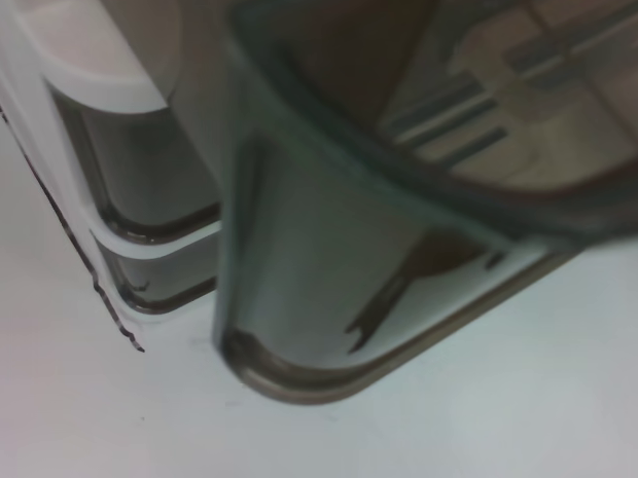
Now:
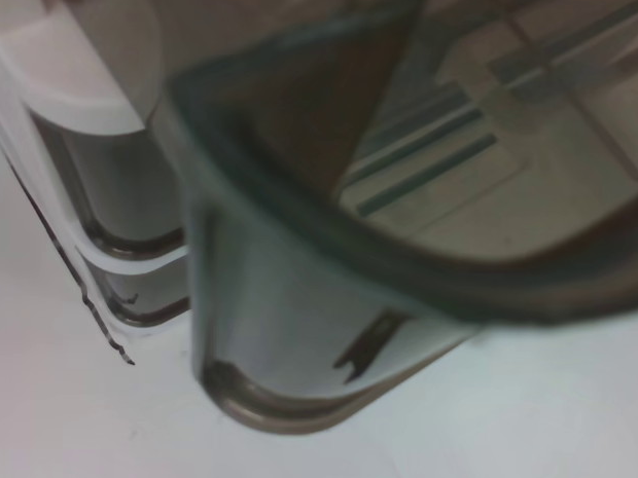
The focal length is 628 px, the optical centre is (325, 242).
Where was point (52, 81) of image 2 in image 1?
[76, 58]
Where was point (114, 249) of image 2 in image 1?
[129, 233]
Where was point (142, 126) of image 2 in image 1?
[164, 104]
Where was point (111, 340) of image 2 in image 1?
[122, 327]
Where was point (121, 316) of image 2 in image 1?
[132, 303]
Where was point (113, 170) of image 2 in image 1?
[132, 151]
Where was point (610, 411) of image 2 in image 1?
[618, 406]
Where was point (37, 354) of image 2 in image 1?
[48, 340]
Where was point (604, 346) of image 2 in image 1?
[613, 341]
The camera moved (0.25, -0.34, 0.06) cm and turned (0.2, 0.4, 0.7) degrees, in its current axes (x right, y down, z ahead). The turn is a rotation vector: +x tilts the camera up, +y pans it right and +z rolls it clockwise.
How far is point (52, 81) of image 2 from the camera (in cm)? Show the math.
In image 1: (76, 58)
Lens distortion: small
Corrected for the turn = (76, 58) rotated by (-0.2, -0.4, -0.7) degrees = (69, 63)
Disparity in y = 63 - 81 = -18 px
Pixels from centre = 63 - 242 = -179 px
Depth = (focal length * move down - pixels from centre * move ahead) / disparity = (628 * (-0.34) - (-179) * 0.06) / (-18) = (-213.52 - (-10.74)) / (-18) = -202.78 / (-18) = 11.3 cm
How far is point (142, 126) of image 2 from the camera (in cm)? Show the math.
In image 1: (164, 104)
Lens distortion: small
Corrected for the turn = (164, 104) rotated by (-0.2, -0.4, -0.7) degrees = (158, 108)
Disparity in y = 108 - 126 = -18 px
Pixels from centre = 108 - 242 = -134 px
Depth = (focal length * move down - pixels from centre * move ahead) / disparity = (628 * (-0.34) - (-134) * 0.06) / (-18) = (-213.52 - (-8.04)) / (-18) = -205.48 / (-18) = 11.4 cm
